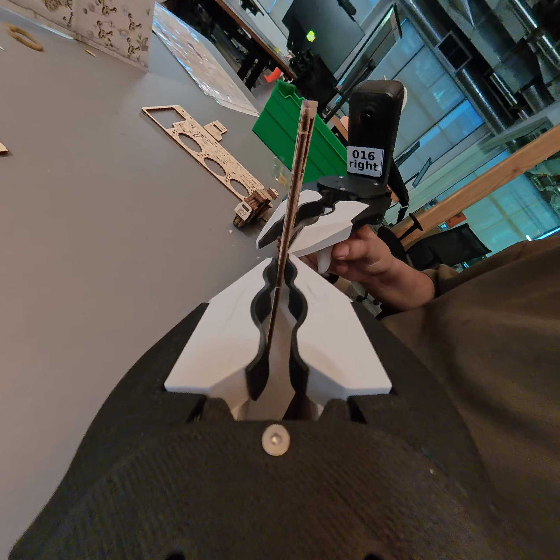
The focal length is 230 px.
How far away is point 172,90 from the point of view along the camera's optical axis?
359 mm

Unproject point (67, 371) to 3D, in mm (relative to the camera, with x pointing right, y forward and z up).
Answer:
(-107, 119, -46)

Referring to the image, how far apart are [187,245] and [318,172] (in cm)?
42.1

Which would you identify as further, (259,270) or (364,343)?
(259,270)

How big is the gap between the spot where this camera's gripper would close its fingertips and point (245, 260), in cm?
11.8

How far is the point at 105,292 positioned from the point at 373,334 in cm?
15.9

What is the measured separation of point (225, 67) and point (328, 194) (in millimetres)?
662

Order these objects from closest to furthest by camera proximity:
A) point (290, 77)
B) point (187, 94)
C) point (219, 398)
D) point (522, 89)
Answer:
point (219, 398) < point (187, 94) < point (290, 77) < point (522, 89)

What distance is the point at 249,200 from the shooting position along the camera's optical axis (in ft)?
0.849

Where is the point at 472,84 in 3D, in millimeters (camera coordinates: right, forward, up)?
(3721, 4544, 3783)

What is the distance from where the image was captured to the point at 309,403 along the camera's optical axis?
0.211 metres

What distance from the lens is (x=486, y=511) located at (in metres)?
0.043

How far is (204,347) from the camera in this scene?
76 mm

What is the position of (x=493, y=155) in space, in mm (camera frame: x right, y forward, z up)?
(4262, 4693, 2497)

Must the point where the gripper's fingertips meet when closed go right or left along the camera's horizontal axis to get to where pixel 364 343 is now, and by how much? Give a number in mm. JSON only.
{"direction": "right", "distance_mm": 28}

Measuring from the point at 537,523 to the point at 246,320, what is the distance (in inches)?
8.46

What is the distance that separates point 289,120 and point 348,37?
6247 millimetres

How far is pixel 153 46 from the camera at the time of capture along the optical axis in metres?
0.395

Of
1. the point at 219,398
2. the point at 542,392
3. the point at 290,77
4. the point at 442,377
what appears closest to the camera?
the point at 219,398

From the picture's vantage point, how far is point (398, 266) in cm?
30.1

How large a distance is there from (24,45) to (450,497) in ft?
1.297

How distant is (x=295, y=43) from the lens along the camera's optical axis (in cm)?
286.2

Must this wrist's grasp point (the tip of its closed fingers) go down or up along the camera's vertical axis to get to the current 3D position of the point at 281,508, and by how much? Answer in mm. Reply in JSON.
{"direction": "down", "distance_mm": 55}

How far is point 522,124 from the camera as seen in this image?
3.451 meters

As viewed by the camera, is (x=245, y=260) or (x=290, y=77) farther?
(x=290, y=77)

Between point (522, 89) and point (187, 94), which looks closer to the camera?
point (187, 94)

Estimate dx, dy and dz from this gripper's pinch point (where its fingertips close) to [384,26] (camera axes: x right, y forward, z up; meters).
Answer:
(0.429, 0.813, 1.026)
